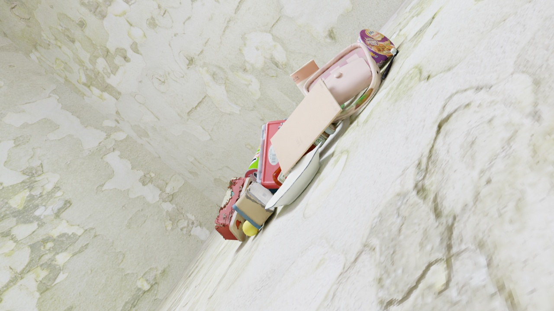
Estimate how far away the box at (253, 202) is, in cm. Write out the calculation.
Endpoints: (267, 189), (244, 219)
True size ≈ 9.3 cm
Size in the image = sqrt((267 - 244)^2 + (219 - 189)^2) = 38 px
Focal length ≈ 400 px
Distance = focal length * true size / size in the image = 400 * 9.3 / 38 = 97.9 cm
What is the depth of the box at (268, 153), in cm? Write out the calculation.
Endpoints: (277, 120), (273, 192)
True size ≈ 20.8 cm
Size in the image = sqrt((277 - 273)^2 + (192 - 120)^2) = 72 px
Distance = focal length * true size / size in the image = 400 * 20.8 / 72 = 115.6 cm
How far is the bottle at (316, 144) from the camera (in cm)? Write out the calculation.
Endpoints: (276, 181), (336, 124)
True size ≈ 20.3 cm
Size in the image = sqrt((336 - 276)^2 + (181 - 124)^2) = 83 px
Distance = focal length * true size / size in the image = 400 * 20.3 / 83 = 97.8 cm
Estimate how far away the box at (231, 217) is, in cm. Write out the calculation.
Endpoints: (236, 177), (229, 240)
True size ≈ 17.5 cm
Size in the image = sqrt((236 - 229)^2 + (240 - 177)^2) = 63 px
Distance = focal length * true size / size in the image = 400 * 17.5 / 63 = 111.1 cm
